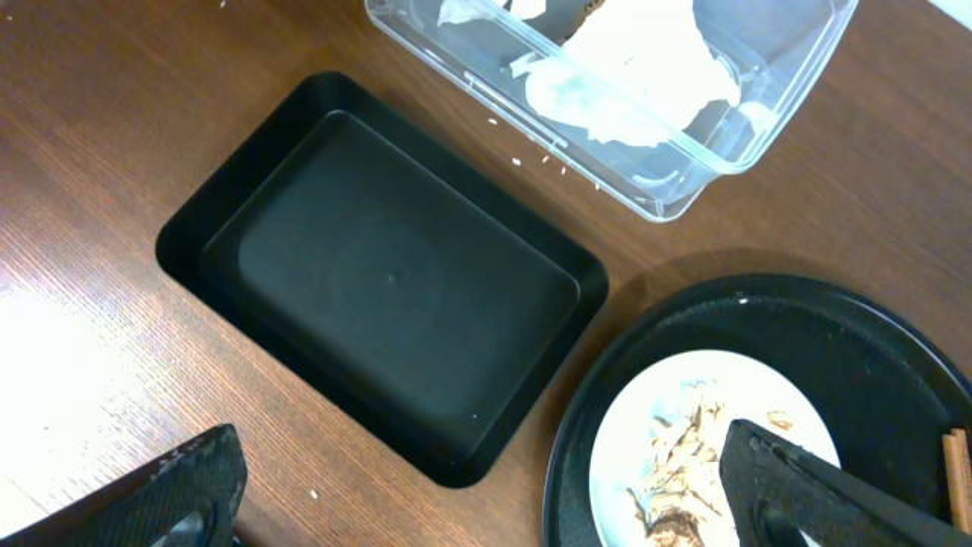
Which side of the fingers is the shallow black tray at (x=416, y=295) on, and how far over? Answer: Left 5.3 centimeters
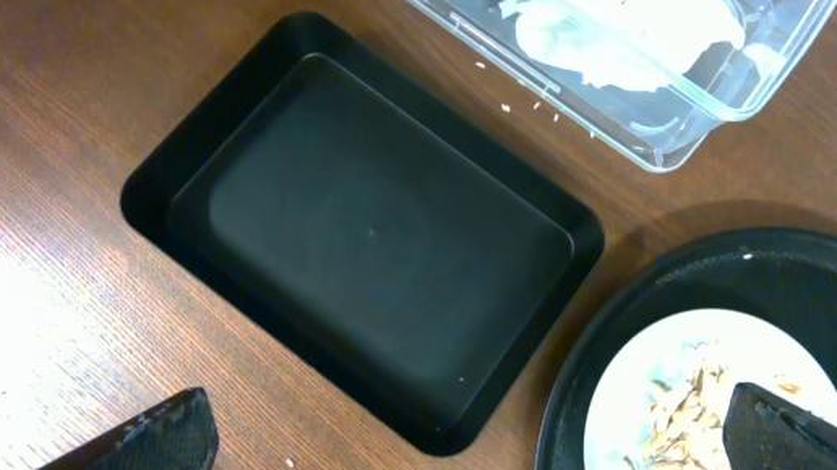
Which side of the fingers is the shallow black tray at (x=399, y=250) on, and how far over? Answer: Left 5.3 centimeters
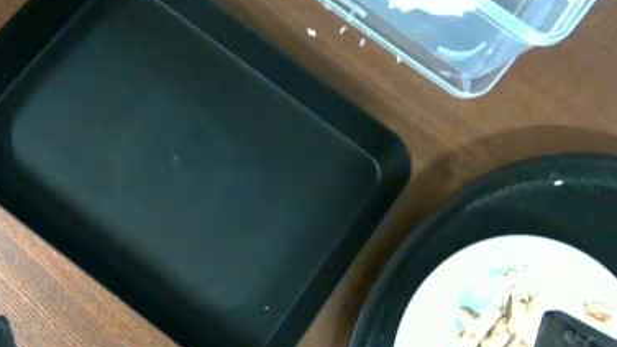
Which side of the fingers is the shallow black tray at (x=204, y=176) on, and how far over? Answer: Left 5.3 centimeters
